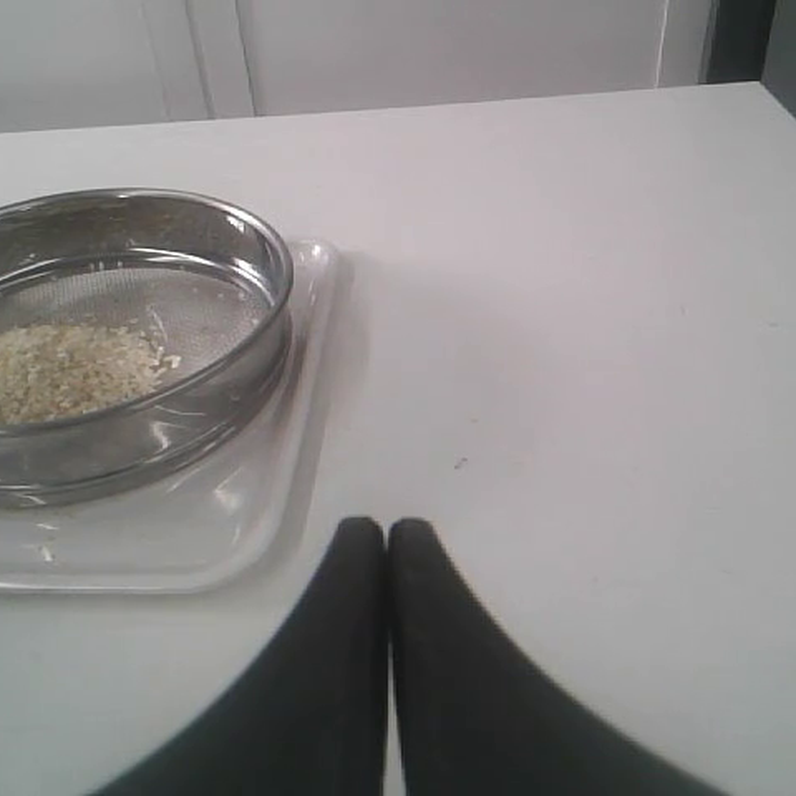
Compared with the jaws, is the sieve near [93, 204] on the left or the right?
left

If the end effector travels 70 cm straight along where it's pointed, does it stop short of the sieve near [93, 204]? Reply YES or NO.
NO

